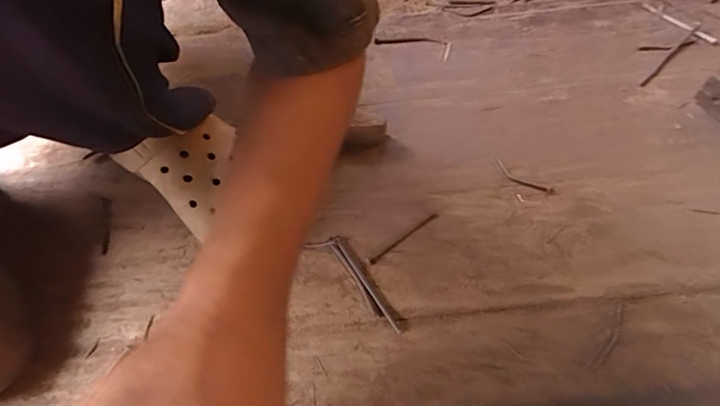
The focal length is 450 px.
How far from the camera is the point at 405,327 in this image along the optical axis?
0.430 meters

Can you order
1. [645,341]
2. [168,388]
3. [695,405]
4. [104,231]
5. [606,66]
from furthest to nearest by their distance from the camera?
[606,66] > [104,231] > [645,341] > [695,405] > [168,388]

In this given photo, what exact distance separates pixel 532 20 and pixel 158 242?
541 millimetres

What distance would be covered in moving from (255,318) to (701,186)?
525 mm

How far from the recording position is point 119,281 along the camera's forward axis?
0.462 m

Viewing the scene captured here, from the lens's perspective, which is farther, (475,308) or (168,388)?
(475,308)

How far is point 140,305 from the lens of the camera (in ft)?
1.474

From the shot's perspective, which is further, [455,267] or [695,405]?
[455,267]

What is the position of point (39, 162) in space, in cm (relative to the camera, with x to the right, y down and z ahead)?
(-38.5, -4.8, 53.5)

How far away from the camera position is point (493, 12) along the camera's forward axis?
0.606 meters

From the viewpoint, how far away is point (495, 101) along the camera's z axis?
54.2 centimetres

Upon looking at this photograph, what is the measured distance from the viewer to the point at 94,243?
0.483m

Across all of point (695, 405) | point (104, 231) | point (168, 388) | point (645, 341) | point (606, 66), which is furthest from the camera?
point (606, 66)

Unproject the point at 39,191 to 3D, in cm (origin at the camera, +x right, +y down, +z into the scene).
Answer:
(-37.0, -1.3, 51.5)

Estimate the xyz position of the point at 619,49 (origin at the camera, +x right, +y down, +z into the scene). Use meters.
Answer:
(0.334, -0.197, 0.574)

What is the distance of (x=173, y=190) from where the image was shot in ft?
1.385

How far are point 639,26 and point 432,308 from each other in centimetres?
45.6

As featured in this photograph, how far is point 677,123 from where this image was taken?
20.31 inches

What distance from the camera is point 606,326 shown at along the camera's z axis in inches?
16.68

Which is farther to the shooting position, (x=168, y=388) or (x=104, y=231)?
(x=104, y=231)

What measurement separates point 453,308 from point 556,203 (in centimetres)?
16.4

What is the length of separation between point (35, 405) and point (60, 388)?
0.024 m

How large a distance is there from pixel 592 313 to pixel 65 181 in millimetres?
589
